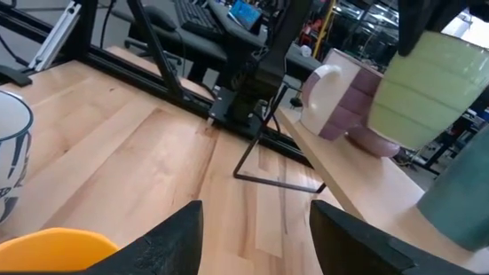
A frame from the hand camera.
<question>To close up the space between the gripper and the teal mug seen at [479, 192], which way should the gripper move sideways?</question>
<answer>right</answer>
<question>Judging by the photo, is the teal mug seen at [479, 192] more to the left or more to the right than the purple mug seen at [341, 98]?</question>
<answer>right</answer>
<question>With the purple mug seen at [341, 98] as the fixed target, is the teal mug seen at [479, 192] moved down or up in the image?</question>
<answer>up</answer>
